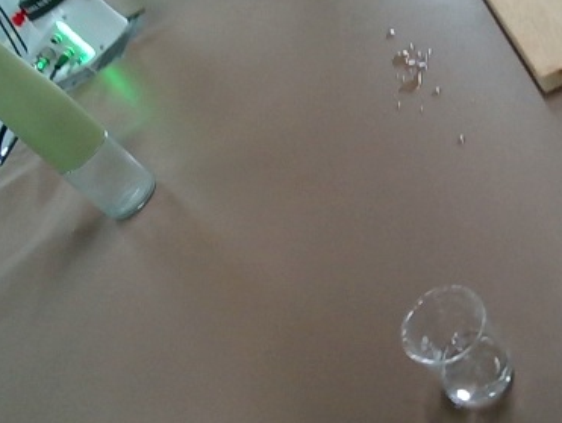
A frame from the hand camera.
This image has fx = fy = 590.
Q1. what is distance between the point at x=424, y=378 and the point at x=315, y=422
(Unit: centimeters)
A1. About 8 cm, straight-line.

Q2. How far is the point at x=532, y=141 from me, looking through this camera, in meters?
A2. Depth: 0.43 m.

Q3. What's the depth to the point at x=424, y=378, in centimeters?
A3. It's 35 cm away.

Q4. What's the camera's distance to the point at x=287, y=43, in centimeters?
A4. Somewhere near 79 cm.

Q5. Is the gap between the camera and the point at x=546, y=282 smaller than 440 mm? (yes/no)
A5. Yes

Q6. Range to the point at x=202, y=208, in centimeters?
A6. 64 cm or so.

